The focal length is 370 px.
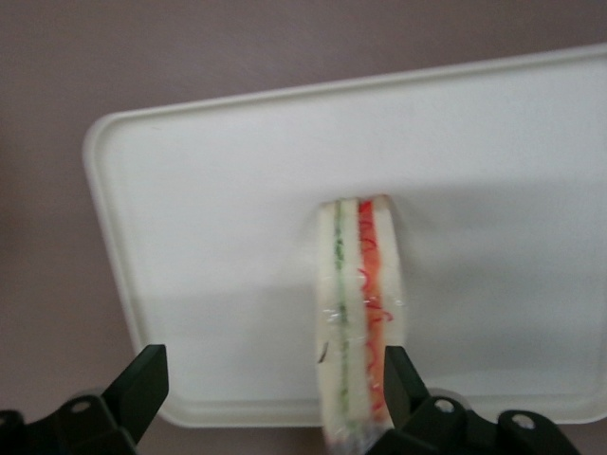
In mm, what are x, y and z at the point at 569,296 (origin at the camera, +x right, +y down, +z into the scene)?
(187, 45, 260)

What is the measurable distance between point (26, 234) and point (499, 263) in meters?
0.371

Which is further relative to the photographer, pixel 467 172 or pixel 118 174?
pixel 118 174

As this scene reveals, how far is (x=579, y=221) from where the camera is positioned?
0.806ft

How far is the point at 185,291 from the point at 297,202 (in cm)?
11.8

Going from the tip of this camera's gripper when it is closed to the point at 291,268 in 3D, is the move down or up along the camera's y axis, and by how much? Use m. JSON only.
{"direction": "up", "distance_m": 0.025}

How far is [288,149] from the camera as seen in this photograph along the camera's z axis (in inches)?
10.05

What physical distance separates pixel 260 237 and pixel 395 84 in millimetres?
140

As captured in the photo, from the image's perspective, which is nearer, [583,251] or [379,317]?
[379,317]

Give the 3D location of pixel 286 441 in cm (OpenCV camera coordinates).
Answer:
(-1.7, 18.7, 32.7)

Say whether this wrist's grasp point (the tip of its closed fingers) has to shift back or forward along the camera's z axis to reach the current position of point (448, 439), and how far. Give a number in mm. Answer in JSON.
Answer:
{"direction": "back", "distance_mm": 73}

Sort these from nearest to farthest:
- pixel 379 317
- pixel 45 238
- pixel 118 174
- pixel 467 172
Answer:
pixel 379 317 < pixel 467 172 < pixel 118 174 < pixel 45 238

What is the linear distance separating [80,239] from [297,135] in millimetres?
197

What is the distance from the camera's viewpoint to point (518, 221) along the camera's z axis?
9.85 inches

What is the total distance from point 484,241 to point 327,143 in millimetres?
129

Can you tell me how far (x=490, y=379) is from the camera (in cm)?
28.4

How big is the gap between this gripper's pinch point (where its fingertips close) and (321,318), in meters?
0.062

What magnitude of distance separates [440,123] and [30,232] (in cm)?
32.8

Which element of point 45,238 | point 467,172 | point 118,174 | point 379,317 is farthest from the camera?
point 45,238

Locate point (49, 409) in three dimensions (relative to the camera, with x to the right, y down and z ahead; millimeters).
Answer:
(-245, 169, 350)

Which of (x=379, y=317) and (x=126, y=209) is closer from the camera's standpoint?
(x=379, y=317)

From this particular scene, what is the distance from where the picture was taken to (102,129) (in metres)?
0.265

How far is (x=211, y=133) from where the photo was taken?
25.8cm

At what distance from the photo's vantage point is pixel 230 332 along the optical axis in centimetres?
30.0

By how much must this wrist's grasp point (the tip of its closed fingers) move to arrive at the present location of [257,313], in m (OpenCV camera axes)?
(-0.026, 0.012, 0.129)

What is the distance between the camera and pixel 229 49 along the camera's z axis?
0.245 meters

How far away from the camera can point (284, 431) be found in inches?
12.81
